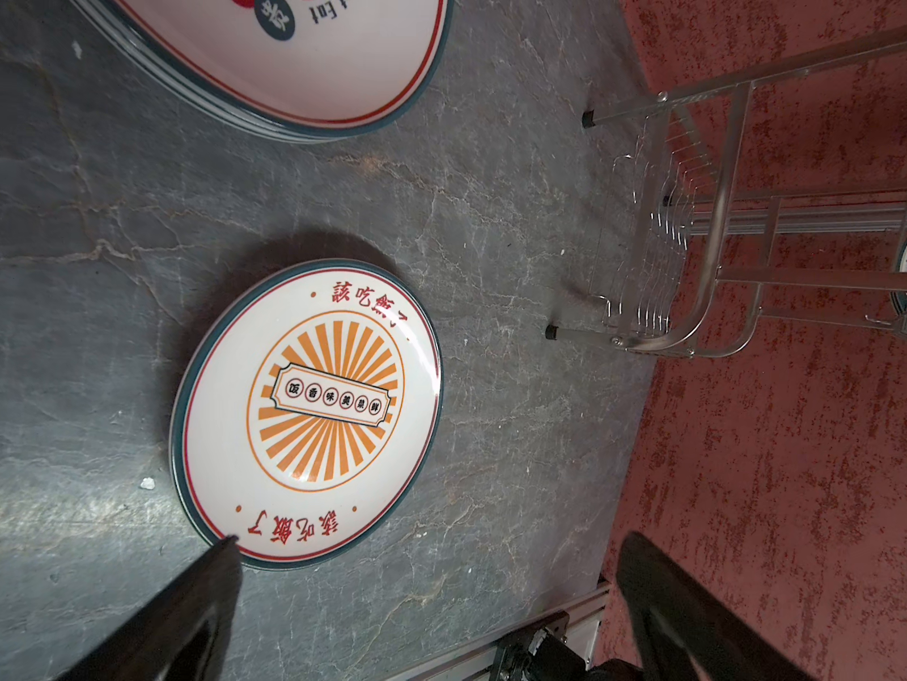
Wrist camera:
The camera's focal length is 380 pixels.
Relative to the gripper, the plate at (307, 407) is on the left.
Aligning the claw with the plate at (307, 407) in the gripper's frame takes 7.6 cm to the left and 5.6 cm down.
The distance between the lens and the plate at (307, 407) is 23.9 cm.
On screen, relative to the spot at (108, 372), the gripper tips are lower.
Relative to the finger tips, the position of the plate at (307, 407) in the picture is higher.
